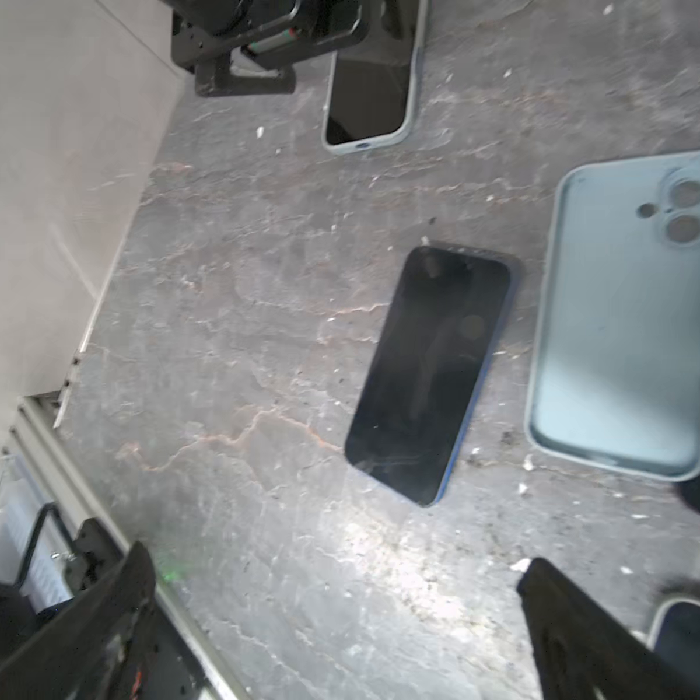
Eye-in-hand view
Could the fingertips reach the bare phone by traveling at most 40 cm in a straight line?
=> yes
Looking at this photo, which direction (right or left) should the gripper shift to line up with the empty light-blue case seen at (626,315)?
=> right
Does moving the gripper forward 6 cm result in the fingertips stopping short of the empty light-blue case seen at (626,315)?
=> yes
